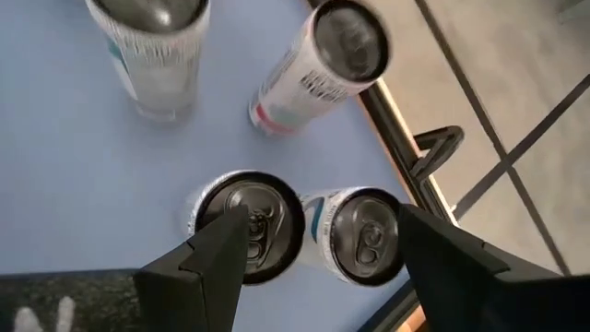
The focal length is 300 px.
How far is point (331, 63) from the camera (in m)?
0.173
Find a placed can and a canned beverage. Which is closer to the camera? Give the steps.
Placed can: pixel (154, 29), depth: about 14.3 cm
Canned beverage: pixel (335, 61), depth: about 17.4 cm
Compare the depths: 14.3 < 17.4
Closer to the camera: placed can
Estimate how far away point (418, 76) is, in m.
1.391
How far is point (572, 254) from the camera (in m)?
1.707
